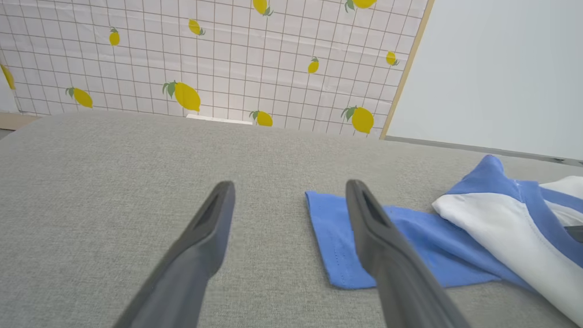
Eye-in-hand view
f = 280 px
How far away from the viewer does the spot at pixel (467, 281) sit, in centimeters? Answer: 22.8 cm or so.
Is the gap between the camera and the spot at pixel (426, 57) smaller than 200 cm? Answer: Yes
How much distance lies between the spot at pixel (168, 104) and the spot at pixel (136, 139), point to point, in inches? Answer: They're about 24.3 in apart.
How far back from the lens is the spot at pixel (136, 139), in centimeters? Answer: Close to 33.5 cm.
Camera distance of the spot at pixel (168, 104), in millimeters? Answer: 892 mm or so.
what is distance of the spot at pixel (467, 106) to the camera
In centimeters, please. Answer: Around 115.2 cm.
